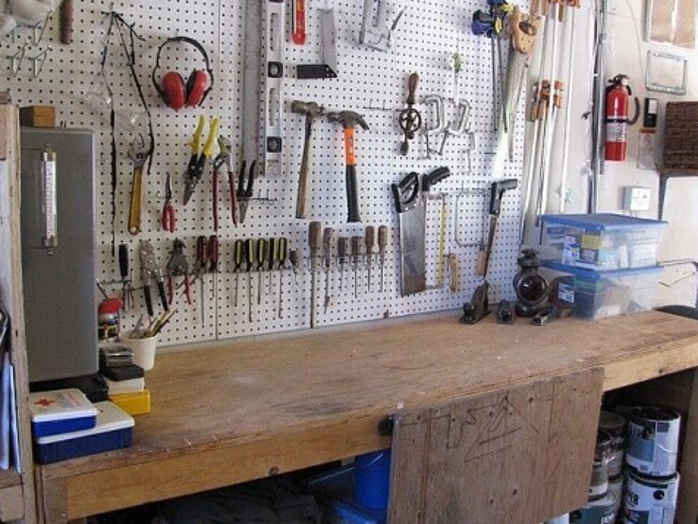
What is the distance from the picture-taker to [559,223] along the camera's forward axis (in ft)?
7.78

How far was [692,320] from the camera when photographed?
237 cm

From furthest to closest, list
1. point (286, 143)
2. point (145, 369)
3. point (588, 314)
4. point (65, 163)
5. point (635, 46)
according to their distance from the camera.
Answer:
point (635, 46) → point (588, 314) → point (286, 143) → point (145, 369) → point (65, 163)

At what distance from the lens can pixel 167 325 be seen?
176 centimetres

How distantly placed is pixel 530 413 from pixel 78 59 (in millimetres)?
1287

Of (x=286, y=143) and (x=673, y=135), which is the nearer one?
(x=286, y=143)

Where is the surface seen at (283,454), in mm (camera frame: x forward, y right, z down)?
(1334, -121, 356)

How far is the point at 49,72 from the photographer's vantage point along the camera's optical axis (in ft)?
5.05

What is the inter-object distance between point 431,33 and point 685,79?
138 centimetres

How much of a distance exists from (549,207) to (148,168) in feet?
4.80

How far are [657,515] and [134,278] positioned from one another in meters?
1.68

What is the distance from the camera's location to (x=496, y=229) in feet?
7.87

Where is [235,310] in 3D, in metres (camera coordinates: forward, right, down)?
(1.86, -0.29, 0.13)

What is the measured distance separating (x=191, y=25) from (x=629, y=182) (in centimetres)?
185

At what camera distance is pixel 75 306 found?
1.27 m

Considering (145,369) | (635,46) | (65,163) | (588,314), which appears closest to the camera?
(65,163)

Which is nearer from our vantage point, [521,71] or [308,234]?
[308,234]

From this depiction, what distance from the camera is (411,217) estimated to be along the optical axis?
2152 mm

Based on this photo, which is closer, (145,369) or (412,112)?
(145,369)

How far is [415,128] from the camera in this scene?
2.11 metres

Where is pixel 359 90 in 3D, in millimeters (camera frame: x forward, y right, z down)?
(2012, 30, -478)

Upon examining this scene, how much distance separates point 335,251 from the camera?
6.61 feet

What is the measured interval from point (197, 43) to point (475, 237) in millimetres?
1095
